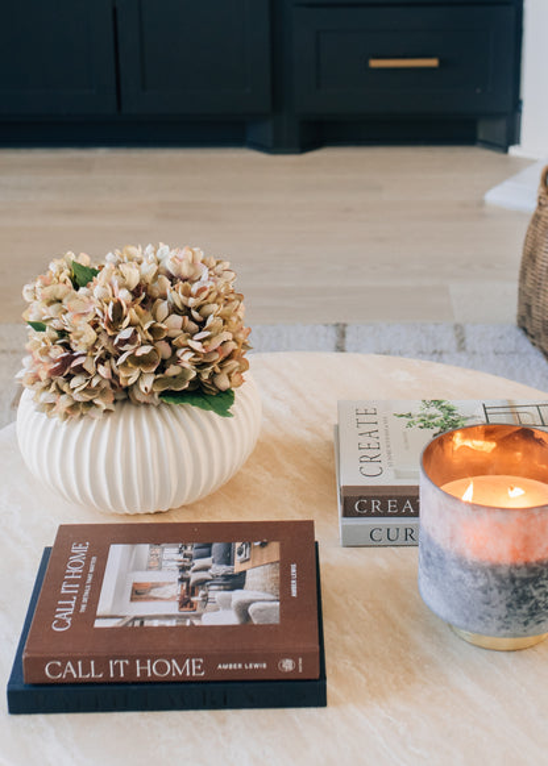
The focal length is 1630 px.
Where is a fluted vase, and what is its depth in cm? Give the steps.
Position in the image: (138, 452)
Opposite edges: (25, 459), (254, 444)
Apparent size = sqrt((254 - 25)**2 + (459 - 444)**2) = 229 px
Actual size ~ 22.5 cm
Distance from the camera = focal length * actual size / apparent size = 1630 * 22.5 / 229 = 160.2 cm
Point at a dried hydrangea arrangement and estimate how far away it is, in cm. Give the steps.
Position in the image: (135, 332)
Opposite edges: (29, 340), (243, 321)
Apparent size = sqrt((243 - 29)**2 + (340 - 321)**2) = 215 px
Actual size ~ 20.6 cm
Distance from the camera = focal length * actual size / apparent size = 1630 * 20.6 / 215 = 156.2 cm
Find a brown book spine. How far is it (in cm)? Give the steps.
Position in the image: (171, 669)
Opposite edges: (24, 671), (319, 663)
Apparent size = sqrt((319 - 24)**2 + (671 - 663)**2) = 295 px
Actual size ~ 25.3 cm
Distance from the camera = focal length * actual size / apparent size = 1630 * 25.3 / 295 = 139.8 cm
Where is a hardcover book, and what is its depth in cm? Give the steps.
Position in the image: (160, 690)
Opposite edges: (9, 682), (326, 687)
Apparent size = sqrt((326 - 9)**2 + (687 - 682)**2) = 317 px
Actual size ~ 27.1 cm
Distance from the camera = focal length * actual size / apparent size = 1630 * 27.1 / 317 = 139.3 cm
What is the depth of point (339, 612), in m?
1.518
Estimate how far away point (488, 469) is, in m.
1.496
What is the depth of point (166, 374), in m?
1.569
